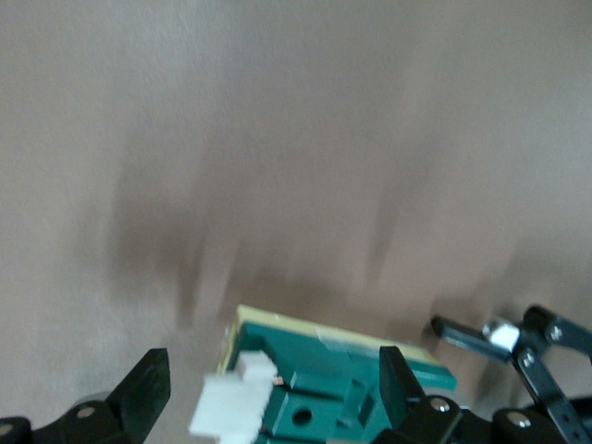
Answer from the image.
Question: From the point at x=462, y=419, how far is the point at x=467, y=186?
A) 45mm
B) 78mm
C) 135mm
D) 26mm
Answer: C

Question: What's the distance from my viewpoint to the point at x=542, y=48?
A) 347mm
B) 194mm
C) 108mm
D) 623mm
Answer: B

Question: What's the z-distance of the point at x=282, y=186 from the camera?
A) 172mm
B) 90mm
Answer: A

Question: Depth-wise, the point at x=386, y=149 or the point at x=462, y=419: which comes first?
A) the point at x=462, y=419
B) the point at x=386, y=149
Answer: A

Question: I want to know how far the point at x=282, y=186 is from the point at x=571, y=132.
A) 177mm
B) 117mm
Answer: A

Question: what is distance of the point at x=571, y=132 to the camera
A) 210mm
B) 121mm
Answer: A

